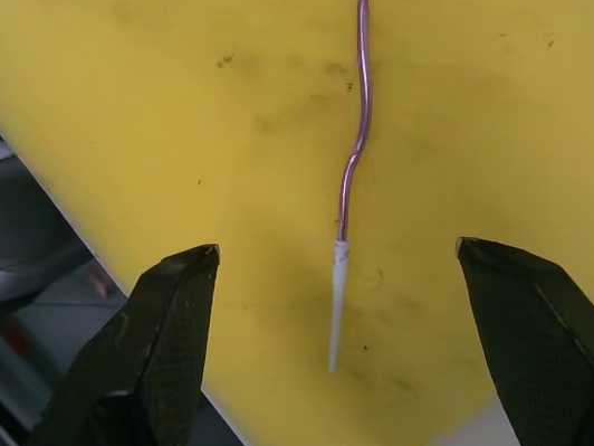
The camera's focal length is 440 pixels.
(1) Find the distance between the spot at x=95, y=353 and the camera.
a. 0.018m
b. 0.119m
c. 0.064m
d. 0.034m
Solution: c
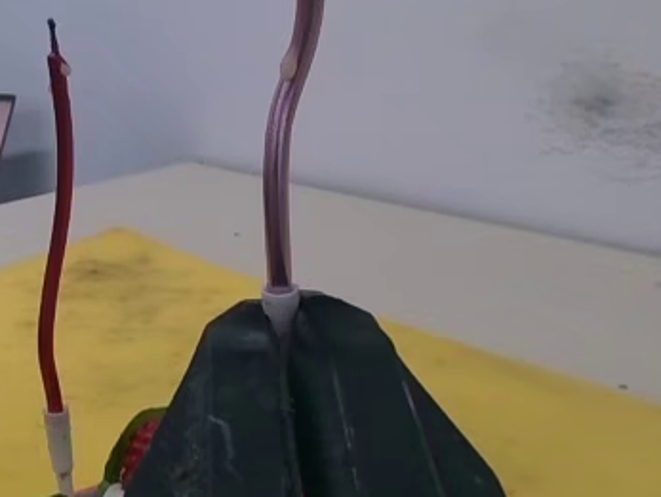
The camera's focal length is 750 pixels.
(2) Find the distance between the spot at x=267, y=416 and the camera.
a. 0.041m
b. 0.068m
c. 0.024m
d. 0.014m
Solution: b
